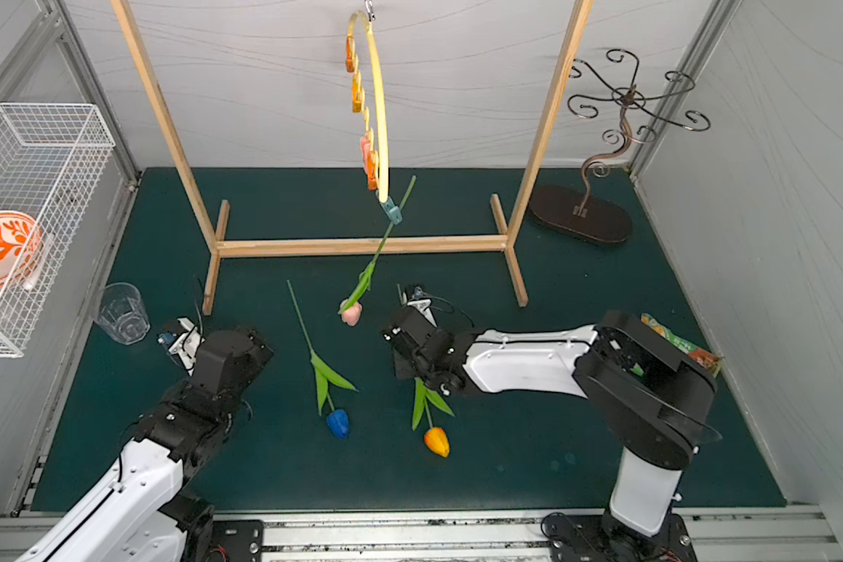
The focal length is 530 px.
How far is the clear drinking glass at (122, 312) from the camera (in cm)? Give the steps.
True size ~ 11.2 cm
Endpoints: (122, 281), (122, 344)
Apparent size = 344 - 281 = 63 px
Distance from the camera = focal length * true size / apparent size = 530 * 11.2 / 63 = 94.2 cm
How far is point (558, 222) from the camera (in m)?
1.135
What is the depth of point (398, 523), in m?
0.783
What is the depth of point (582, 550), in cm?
74.6
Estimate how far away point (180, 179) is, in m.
0.895
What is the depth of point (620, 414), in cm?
48.9
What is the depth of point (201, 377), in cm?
63.5
